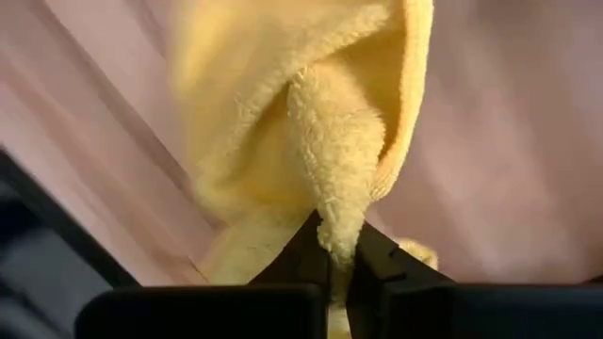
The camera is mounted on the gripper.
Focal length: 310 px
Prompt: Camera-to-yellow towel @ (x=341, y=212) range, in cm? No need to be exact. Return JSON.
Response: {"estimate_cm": 8}

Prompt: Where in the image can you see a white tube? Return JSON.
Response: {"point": null}

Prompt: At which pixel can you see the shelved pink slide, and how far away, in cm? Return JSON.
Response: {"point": null, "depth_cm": null}

